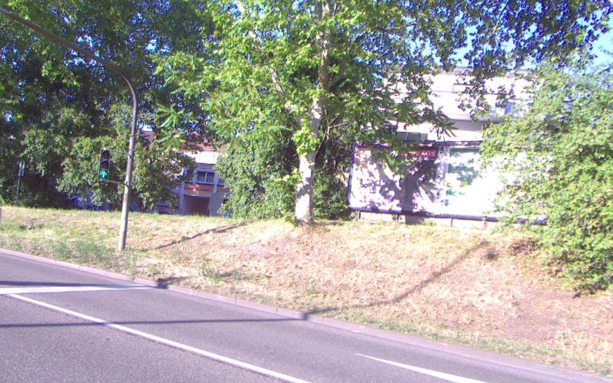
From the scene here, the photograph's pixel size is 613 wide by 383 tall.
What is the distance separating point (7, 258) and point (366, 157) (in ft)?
46.3

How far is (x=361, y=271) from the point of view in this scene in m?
13.0

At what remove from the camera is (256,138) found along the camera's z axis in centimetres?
1875

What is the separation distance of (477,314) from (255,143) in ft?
35.8

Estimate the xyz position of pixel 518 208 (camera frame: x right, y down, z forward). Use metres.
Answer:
(5.11, 0.42, 12.45)

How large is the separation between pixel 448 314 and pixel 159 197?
1958cm

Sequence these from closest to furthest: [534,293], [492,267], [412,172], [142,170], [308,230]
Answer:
[534,293] < [492,267] < [308,230] < [412,172] < [142,170]

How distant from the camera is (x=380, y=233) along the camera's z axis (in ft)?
51.7

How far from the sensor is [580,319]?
1029 centimetres

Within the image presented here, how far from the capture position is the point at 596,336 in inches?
375

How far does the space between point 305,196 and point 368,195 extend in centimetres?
628

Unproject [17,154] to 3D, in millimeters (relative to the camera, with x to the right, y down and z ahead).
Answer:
(-17431, -2167, 29124)

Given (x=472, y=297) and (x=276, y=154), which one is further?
(x=276, y=154)

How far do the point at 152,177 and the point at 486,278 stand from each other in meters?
19.1

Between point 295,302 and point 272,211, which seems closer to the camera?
point 295,302

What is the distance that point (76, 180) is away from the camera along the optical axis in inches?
1014

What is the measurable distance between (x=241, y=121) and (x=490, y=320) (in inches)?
391

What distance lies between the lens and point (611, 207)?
935cm

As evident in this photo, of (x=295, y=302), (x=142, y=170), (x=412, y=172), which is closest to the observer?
(x=295, y=302)

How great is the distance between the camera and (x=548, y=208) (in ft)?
36.2

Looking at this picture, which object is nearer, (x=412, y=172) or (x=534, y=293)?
(x=534, y=293)

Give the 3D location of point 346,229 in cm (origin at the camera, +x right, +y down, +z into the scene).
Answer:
(127, 119, 1619)

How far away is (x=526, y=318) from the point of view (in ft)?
34.3
